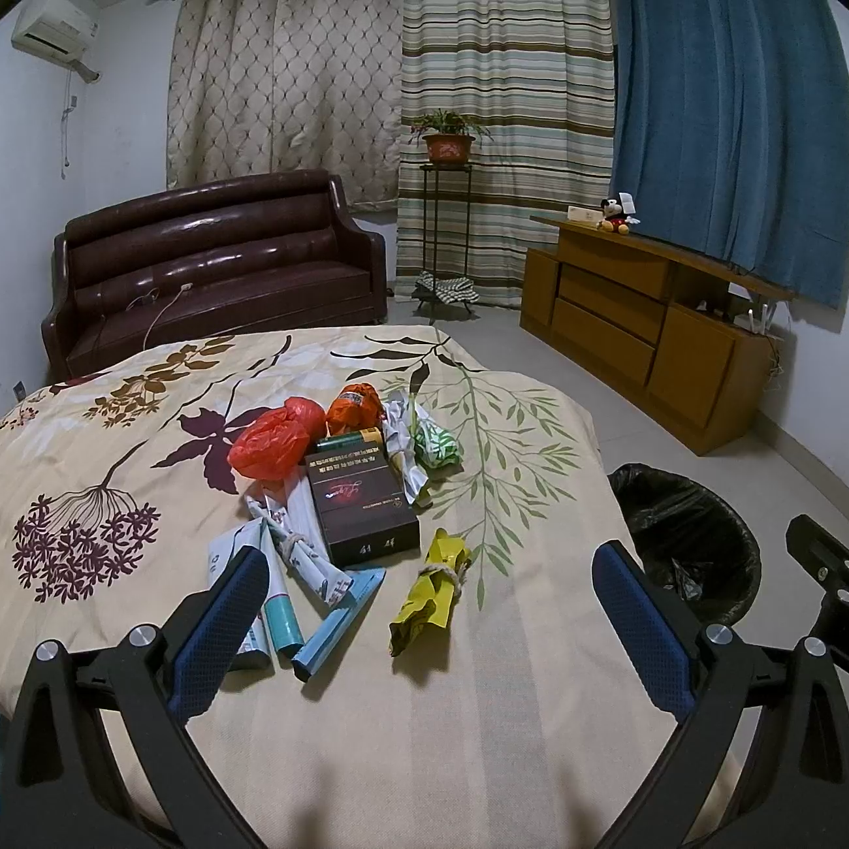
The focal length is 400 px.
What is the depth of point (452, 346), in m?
0.580
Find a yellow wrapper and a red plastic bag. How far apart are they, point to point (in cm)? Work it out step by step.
Yellow wrapper: pixel (428, 605), depth ≈ 18.3 cm
Red plastic bag: pixel (276, 440), depth ≈ 26.0 cm
Gap across the image ≈ 13.1 cm
Depth gap = 26.0 − 18.3 = 7.7 cm
Total distance = √(gap across the image² + depth gap²) = √(13.1² + 7.7²) = 15.2 cm
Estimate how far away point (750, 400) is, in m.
1.249
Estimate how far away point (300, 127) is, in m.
1.916
